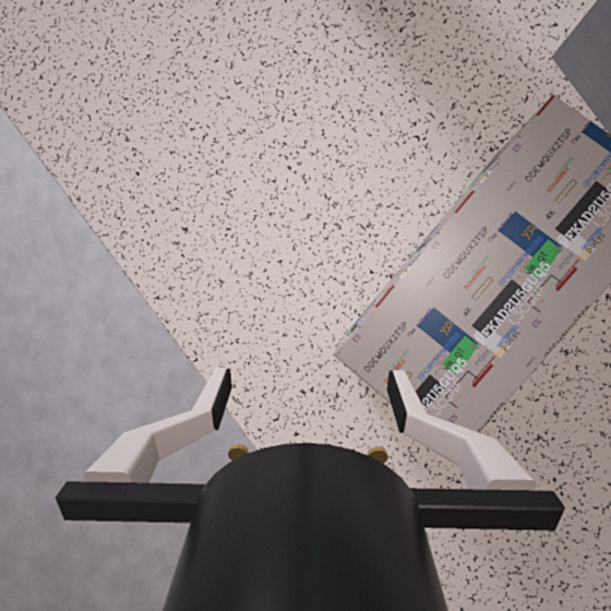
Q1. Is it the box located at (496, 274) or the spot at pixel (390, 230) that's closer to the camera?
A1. Closer: the box located at (496, 274)

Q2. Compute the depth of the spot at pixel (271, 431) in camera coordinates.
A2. Estimated at 274 mm.

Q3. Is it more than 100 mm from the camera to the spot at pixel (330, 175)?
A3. yep

